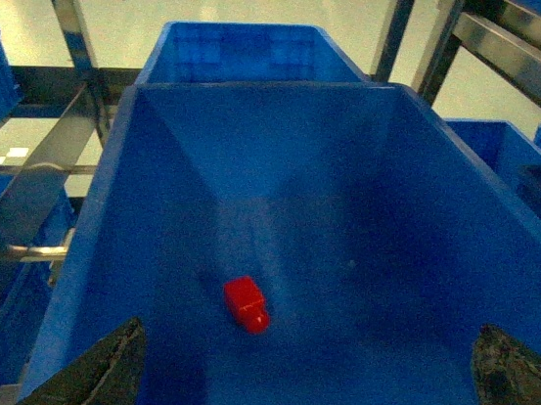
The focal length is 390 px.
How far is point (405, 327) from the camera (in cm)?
43.4
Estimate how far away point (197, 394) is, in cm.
36.6
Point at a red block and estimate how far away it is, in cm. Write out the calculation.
Location: (246, 302)
Edges: (234, 278), (260, 332)
Apparent size = √((260 − 234)² + (332 − 278)²) = 60 px
Physical size ≈ 6.3 cm
Depth = focal length × physical size ÷ apparent size = 390 × 6.3 ÷ 60 = 41.0 cm
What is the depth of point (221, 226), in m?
0.542
